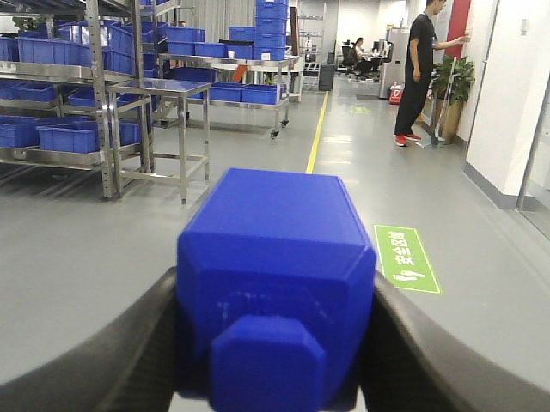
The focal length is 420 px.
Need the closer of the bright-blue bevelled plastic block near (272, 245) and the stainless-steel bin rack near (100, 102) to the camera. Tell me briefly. The bright-blue bevelled plastic block.
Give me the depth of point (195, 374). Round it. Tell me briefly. 9 cm.
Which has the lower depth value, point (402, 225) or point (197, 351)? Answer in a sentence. It looks like point (197, 351) is nearer.
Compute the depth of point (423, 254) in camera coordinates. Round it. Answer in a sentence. It's 241 cm away.
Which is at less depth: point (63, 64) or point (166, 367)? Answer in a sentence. That's point (166, 367).
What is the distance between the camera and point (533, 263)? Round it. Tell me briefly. Close to 239 cm.
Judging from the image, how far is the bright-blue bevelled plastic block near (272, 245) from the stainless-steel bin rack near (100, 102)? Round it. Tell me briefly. Somewhere around 285 cm.
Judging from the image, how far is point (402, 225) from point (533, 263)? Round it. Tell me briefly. approx 74 cm
